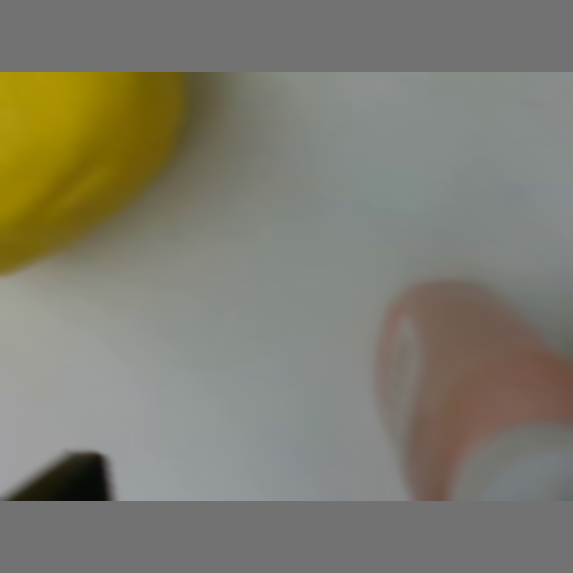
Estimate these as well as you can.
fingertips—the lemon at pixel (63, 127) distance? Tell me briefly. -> About 86 mm.
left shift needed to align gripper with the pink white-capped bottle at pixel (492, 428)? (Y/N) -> N
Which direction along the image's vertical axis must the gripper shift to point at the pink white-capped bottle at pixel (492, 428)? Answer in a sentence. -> That's a move up.
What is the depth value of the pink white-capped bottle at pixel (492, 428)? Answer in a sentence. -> The camera is 112 mm from the pink white-capped bottle at pixel (492, 428).
